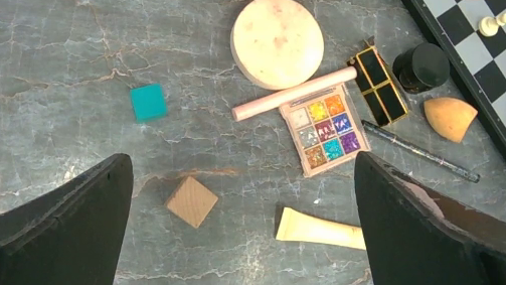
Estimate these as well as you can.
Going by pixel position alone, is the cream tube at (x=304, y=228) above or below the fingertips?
below
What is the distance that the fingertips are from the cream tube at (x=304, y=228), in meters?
0.249
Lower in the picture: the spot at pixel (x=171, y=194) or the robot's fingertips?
the spot at pixel (x=171, y=194)
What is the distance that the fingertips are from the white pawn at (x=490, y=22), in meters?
0.417
